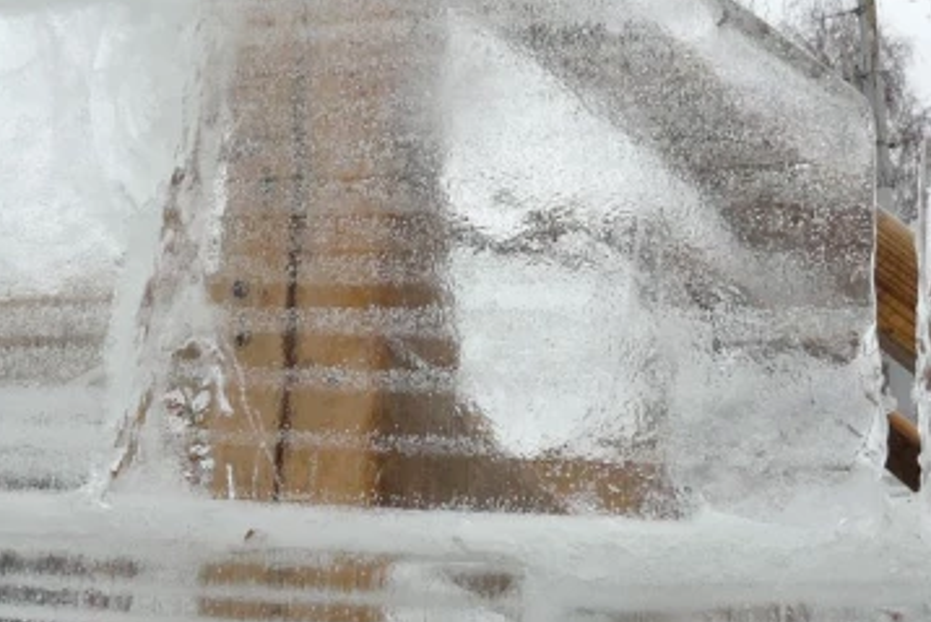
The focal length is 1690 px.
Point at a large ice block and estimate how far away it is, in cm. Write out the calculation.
Pixel: (518, 235)
Edge pixels: (185, 193), (867, 292)
Span in pixels = √((867 − 185)² + (292 − 193)²) = 689 px
Real span ≈ 85.0 cm
Distance from the camera = focal length × real span ÷ span in pixels = 1690 × 85.0 ÷ 689 = 208.5 cm
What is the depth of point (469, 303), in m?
2.093
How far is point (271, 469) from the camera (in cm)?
207.4
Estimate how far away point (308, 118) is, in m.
2.215
